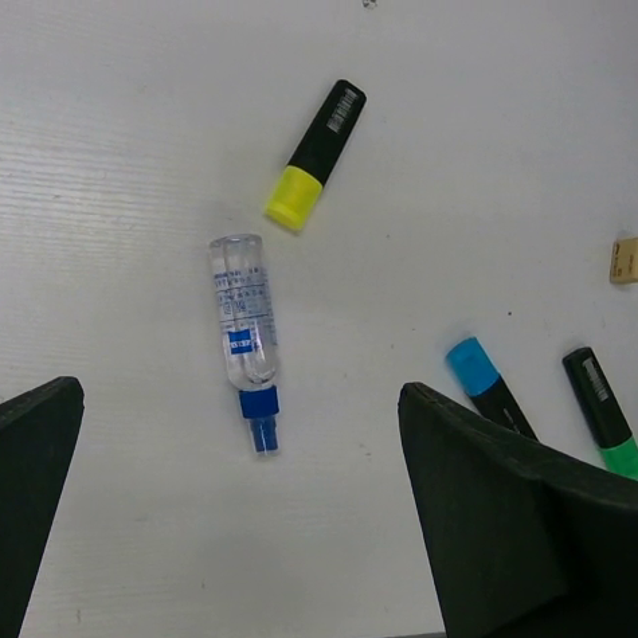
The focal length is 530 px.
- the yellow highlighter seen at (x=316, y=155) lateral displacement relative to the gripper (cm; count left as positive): -4.2
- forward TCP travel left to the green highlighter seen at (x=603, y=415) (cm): 11.2
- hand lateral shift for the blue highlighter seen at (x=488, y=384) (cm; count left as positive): -16.1
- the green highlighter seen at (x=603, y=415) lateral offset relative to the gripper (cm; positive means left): -25.8
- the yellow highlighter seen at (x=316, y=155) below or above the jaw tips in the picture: above
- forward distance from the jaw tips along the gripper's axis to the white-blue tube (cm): 11.1
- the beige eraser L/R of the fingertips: right
